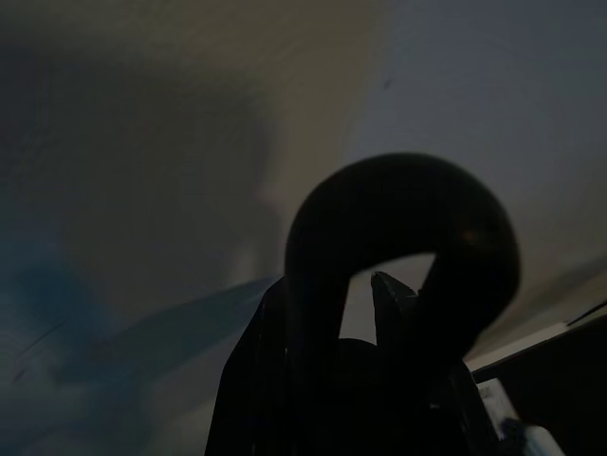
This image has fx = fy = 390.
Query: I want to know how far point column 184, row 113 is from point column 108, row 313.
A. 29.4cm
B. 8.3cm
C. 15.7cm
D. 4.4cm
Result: B
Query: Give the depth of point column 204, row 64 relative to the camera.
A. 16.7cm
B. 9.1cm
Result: B
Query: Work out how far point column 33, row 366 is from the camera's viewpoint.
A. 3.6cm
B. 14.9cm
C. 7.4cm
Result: B
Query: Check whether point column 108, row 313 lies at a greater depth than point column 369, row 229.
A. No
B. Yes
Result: B
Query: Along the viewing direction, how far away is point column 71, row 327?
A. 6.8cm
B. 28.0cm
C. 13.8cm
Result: C
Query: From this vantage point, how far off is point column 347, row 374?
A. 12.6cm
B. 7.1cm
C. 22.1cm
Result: B
